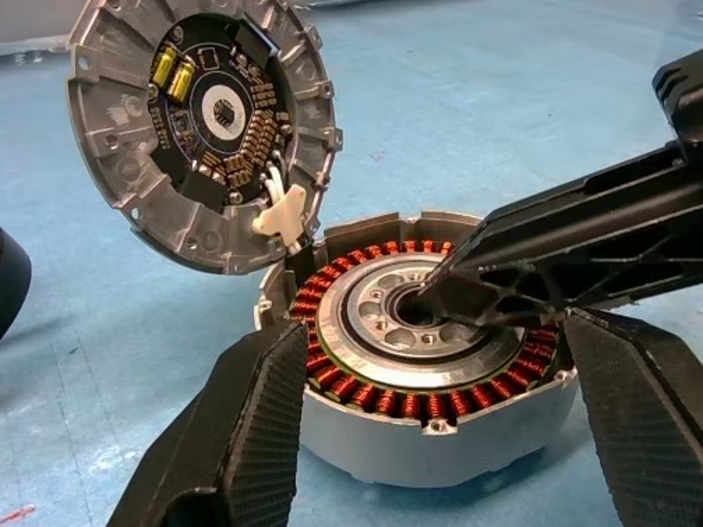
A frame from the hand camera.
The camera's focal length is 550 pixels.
Give me the depth of the point at <214, 102>. Roughly is fine. Answer in a sentence.
Looking through the camera, the point at <214, 102> is about 149 mm away.
What is the true 3D distance from the point at <635, 202> to the point at <484, 240>? Roughly is fine. Answer in a sentence.
A string stretched from the point at <635, 202> to the point at <484, 240> would measure 36 mm.
what is distance of the point at <635, 202> to the camera
Roughly is fine. Answer in a sentence.
From where the picture was taken, the point at <635, 202> is about 106 mm away.
